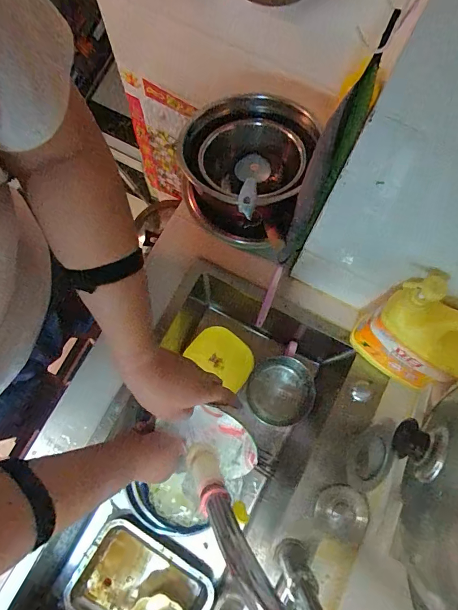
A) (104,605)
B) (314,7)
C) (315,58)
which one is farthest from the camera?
(104,605)

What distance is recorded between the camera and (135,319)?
45.6 centimetres

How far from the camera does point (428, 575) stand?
0.37 metres

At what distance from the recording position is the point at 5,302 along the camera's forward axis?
40.0 centimetres

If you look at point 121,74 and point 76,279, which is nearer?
point 76,279

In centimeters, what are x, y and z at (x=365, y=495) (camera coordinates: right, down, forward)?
(21.1, 29.6, 60.9)

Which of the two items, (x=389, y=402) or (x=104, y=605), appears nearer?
(x=389, y=402)

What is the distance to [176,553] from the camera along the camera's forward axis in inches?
30.51

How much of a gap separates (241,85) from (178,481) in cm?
79.2

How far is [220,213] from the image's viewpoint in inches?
26.26

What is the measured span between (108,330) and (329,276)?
375 mm

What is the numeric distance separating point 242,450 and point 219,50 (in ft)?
2.25

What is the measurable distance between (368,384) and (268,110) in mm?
503

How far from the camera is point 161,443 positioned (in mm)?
536

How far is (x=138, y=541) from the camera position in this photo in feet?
2.58

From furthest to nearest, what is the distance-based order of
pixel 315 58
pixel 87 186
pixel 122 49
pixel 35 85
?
1. pixel 122 49
2. pixel 315 58
3. pixel 87 186
4. pixel 35 85

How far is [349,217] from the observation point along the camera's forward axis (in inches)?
19.00

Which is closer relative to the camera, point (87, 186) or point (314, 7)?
point (87, 186)

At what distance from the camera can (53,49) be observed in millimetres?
311

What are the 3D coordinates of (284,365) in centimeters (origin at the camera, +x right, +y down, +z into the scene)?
(11.9, 12.9, 84.1)

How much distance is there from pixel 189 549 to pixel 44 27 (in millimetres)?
854

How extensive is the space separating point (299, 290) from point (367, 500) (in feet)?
1.17

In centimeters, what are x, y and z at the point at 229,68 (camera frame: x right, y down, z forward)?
(0.1, -44.7, 74.0)
